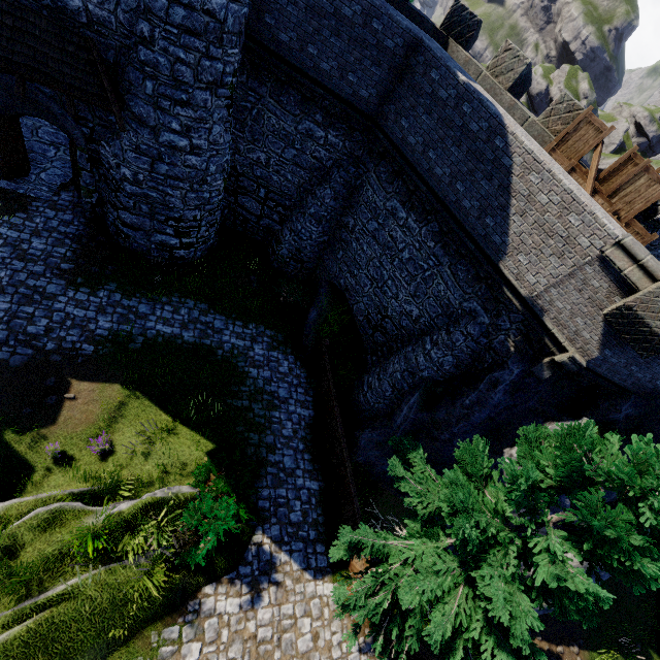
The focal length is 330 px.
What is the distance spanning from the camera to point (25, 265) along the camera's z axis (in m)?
11.4

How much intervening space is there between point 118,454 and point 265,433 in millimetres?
4358

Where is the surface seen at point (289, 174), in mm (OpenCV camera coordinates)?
(-1798, -6849, 14562)

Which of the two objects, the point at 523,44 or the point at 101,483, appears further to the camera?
the point at 523,44

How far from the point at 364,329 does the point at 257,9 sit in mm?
11993

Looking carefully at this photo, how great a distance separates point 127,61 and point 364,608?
15.5 m

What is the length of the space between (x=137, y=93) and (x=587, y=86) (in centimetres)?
6694

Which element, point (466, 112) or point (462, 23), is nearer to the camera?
point (466, 112)

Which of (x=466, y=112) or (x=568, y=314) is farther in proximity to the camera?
(x=466, y=112)

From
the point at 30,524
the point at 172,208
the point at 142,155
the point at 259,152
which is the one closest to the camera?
the point at 30,524

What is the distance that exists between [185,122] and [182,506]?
1115 centimetres

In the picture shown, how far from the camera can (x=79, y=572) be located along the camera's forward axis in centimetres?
649

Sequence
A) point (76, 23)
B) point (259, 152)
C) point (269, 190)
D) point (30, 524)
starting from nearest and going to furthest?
point (30, 524) → point (76, 23) → point (259, 152) → point (269, 190)

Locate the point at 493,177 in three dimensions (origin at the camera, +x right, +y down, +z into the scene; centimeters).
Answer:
(476, -443, 960)

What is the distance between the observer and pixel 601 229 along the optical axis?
8.12 m

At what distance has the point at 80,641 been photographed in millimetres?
5949

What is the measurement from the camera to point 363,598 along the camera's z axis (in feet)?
23.1

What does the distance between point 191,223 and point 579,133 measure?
1421 cm

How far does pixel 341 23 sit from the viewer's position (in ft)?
33.3

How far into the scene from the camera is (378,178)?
1305 cm

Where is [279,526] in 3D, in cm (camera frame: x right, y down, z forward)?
(-145, 569, 955)

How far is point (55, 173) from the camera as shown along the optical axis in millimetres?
13859

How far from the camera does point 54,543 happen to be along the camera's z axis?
645cm
